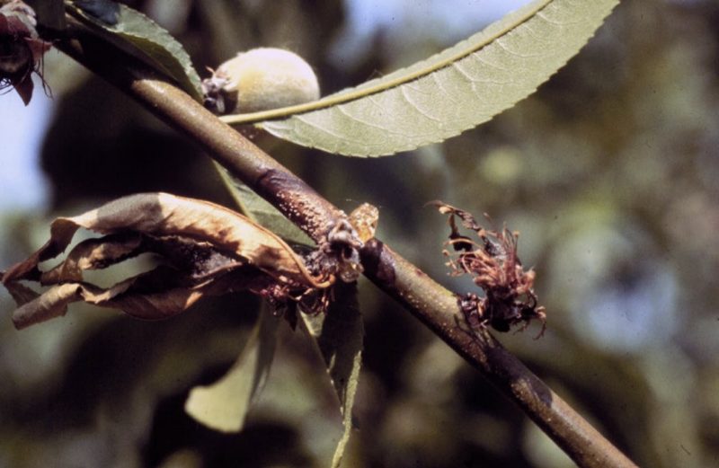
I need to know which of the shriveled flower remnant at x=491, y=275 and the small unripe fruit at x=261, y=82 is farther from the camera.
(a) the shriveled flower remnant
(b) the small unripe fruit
b
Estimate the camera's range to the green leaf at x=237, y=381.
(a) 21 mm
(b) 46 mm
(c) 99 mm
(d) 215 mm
d
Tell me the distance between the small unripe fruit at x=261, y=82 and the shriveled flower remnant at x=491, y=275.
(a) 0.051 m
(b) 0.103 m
a
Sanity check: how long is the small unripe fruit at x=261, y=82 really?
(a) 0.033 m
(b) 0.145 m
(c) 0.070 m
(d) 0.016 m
d
